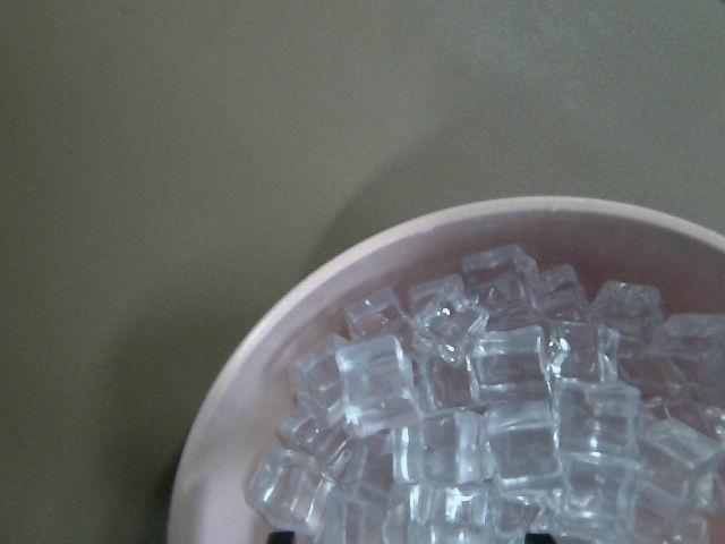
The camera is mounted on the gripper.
How far from the camera would you say the spot at column 261, row 119 is in millimeters? Roughly is fine. Answer: 227
i need the depth for the spot at column 600, row 445
Give it in millimeters. Roughly is fine. Answer: 172
The spot at column 411, row 424 or the spot at column 397, row 230, which one's closer? Answer: spot at column 397, row 230
As seen in the photo, which lies farther from the camera: the spot at column 465, row 489 or the spot at column 453, row 20? Answer: spot at column 453, row 20
